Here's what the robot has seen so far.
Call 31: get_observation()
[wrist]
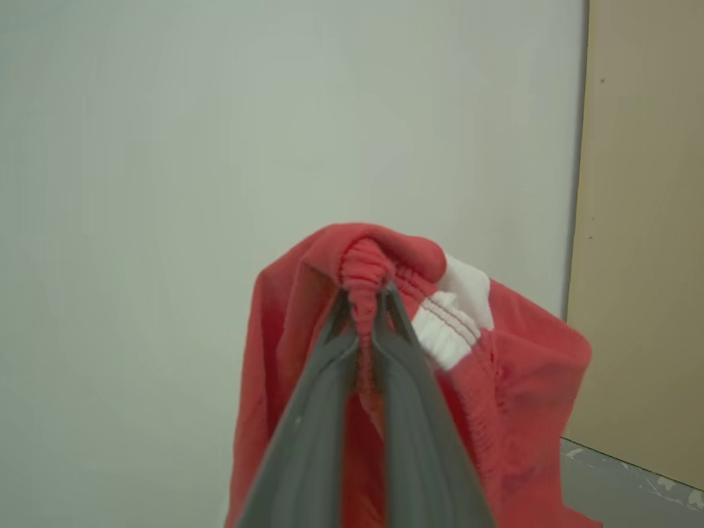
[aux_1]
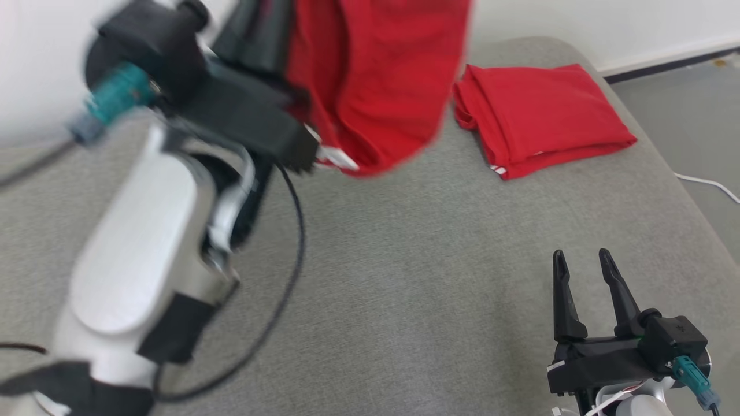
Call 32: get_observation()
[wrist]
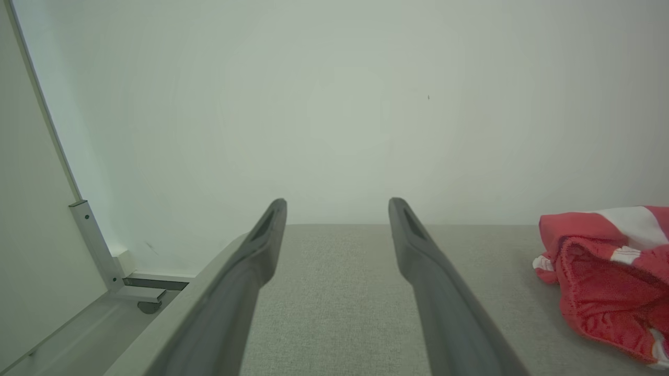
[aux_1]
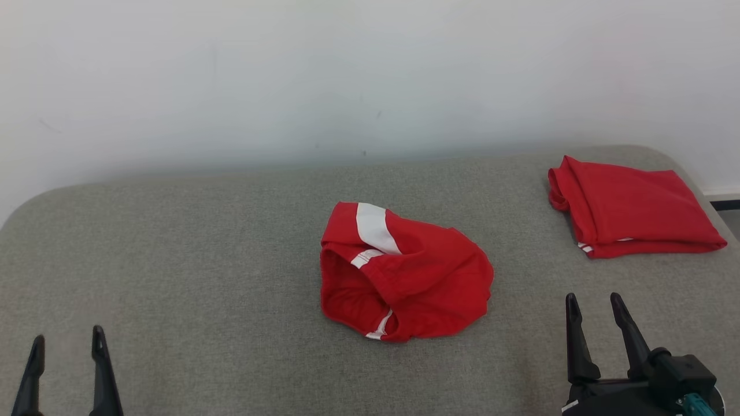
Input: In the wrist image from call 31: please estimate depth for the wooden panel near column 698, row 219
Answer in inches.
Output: 25 in
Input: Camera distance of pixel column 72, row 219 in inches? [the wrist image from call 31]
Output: 14 in
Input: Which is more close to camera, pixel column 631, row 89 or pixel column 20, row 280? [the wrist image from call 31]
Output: pixel column 20, row 280
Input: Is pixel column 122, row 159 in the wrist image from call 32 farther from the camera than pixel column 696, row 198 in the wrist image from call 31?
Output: yep
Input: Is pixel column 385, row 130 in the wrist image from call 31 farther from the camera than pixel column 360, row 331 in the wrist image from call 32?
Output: yep
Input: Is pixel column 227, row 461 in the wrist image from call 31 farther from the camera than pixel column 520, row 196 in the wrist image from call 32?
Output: nope
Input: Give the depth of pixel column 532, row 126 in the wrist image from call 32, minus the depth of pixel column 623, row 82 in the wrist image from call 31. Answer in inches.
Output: -5 in
